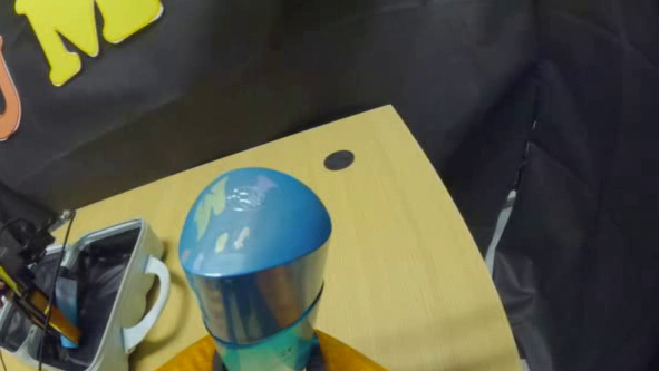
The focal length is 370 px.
<question>In this picture, how far from the camera is point <365, 52>? [m]</question>
<answer>0.70m.</answer>
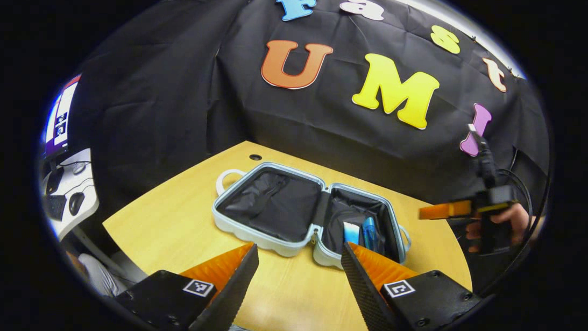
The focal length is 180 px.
<question>In this picture, how far from the camera is point <300, 252>? [m]</question>
<answer>0.32m.</answer>
